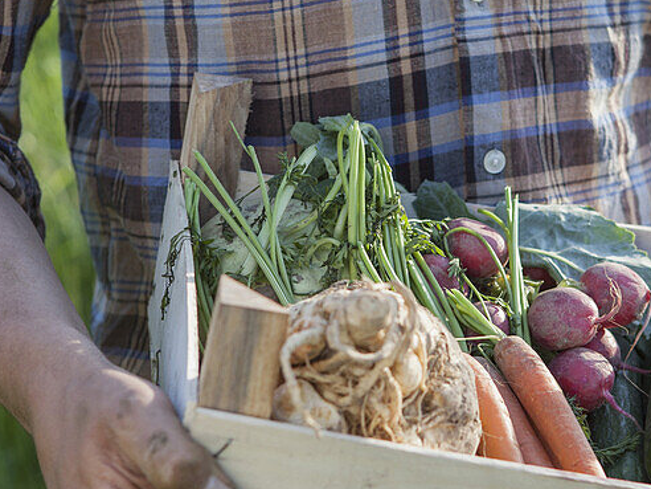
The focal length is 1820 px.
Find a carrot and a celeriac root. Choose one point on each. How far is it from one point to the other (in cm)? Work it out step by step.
Carrot: at (547, 406), depth ≈ 103.8 cm
Celeriac root: at (376, 370), depth ≈ 92.4 cm
Offset in the image plane ≈ 9.5 cm
Depth offset = 103.8 - 92.4 = 11.4 cm
Distance = √(offset in the image plane² + depth offset²) = √(9.5² + 11.4²) = 14.8 cm
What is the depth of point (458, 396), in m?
0.97
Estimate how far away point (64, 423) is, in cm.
93.6
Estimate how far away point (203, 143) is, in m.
1.09
